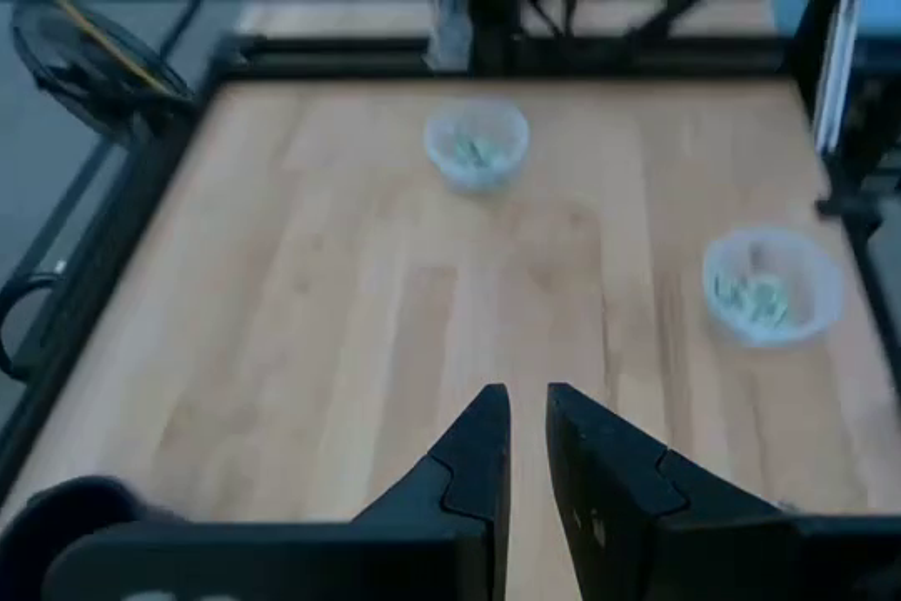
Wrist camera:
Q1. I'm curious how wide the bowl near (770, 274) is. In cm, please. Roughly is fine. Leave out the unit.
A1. 11

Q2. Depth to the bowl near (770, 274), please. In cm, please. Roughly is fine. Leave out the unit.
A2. 49

